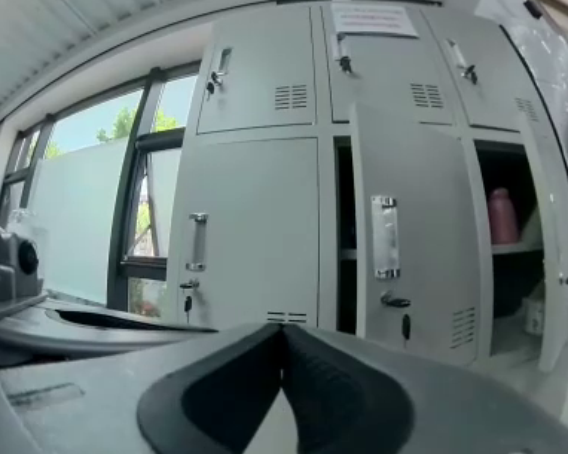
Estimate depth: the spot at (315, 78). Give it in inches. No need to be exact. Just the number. 17
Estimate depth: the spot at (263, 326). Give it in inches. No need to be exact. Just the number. 4
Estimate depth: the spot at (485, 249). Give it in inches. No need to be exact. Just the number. 13
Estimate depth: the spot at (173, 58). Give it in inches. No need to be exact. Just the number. 56
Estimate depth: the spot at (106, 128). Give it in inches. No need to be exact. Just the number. 63
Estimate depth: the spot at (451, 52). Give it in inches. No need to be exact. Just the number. 15
